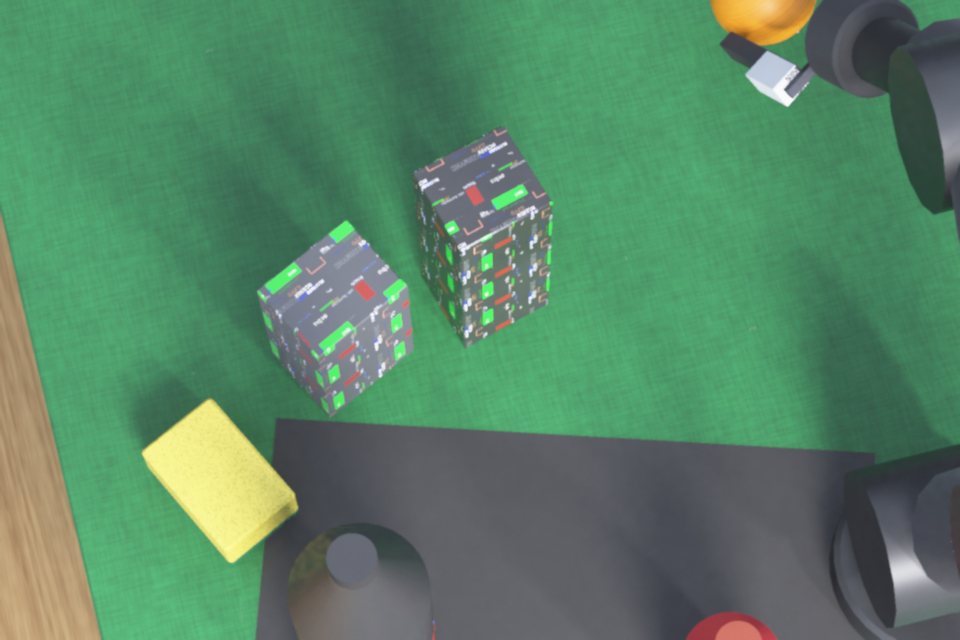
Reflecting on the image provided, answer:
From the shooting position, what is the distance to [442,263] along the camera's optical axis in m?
1.80

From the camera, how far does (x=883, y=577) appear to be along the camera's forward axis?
5.583 feet

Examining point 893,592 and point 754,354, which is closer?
point 893,592

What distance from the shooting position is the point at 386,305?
176.7cm

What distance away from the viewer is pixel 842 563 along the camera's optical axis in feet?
5.88

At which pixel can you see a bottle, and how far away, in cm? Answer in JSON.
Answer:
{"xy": [360, 587], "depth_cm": 151.9}

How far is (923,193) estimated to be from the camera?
166.7 centimetres

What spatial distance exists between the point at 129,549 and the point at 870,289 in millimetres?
570

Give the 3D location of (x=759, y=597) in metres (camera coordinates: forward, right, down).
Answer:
(1.820, 0.197, 0.195)

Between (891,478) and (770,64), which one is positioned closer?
(891,478)

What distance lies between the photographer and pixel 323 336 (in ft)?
5.76

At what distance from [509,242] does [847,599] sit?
34.1cm

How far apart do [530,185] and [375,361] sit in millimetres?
200

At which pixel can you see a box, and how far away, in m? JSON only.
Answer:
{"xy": [337, 318], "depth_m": 1.759}

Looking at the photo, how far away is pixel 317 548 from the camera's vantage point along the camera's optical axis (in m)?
1.57

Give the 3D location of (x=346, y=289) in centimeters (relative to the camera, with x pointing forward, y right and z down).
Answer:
(176.6, -9.1, -2.1)

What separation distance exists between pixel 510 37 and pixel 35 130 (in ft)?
1.20

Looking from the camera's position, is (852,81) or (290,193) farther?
(290,193)

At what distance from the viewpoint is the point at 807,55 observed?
5.895 feet
